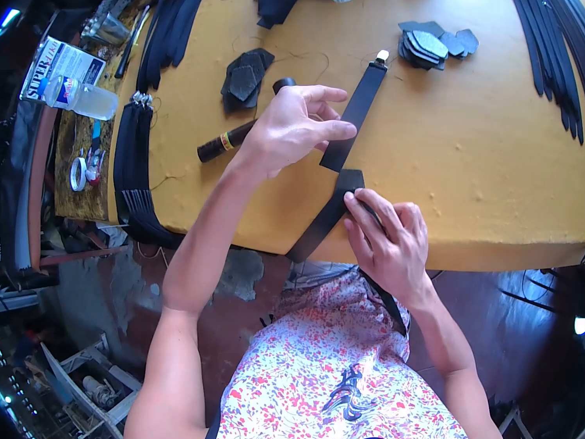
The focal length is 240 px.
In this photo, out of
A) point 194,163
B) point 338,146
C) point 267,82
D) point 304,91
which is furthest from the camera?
point 194,163

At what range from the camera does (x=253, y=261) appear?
120.3cm

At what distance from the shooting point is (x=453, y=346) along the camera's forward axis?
0.277 metres

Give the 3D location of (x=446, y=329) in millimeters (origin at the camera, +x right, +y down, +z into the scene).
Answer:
(226, 167, 279)

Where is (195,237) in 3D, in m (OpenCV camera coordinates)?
(-0.109, 0.020, 0.251)

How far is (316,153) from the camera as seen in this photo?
29.7 cm

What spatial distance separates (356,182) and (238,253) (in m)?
1.013

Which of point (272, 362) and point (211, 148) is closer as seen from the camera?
point (272, 362)

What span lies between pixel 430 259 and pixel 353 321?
19.2 cm

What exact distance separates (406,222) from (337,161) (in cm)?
10.4

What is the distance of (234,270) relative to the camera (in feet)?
4.035

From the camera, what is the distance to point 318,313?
0.414 meters

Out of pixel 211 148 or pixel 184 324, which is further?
pixel 211 148

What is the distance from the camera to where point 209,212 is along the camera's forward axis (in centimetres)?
23.9

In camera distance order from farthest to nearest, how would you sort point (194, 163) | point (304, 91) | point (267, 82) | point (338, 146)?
point (194, 163) > point (267, 82) > point (338, 146) > point (304, 91)

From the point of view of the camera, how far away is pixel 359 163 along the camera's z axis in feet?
0.943

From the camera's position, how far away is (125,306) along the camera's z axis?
4.980 feet

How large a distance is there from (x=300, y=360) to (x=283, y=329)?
83 mm

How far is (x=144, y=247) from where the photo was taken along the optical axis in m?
1.336

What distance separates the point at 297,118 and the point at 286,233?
16.6 cm

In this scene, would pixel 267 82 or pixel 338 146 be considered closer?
pixel 338 146

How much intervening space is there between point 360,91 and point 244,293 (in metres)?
1.177

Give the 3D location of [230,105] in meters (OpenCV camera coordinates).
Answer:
(-0.093, -0.162, 0.310)
